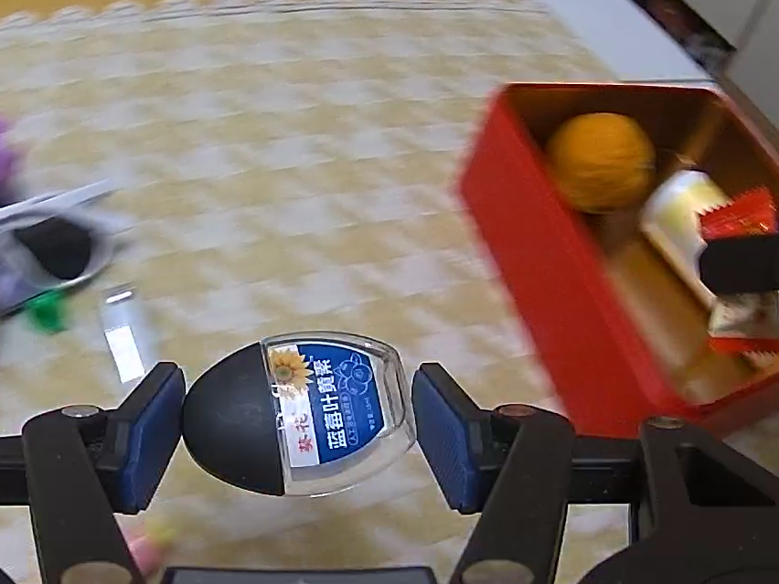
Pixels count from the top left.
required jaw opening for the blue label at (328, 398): 0.021 meters.
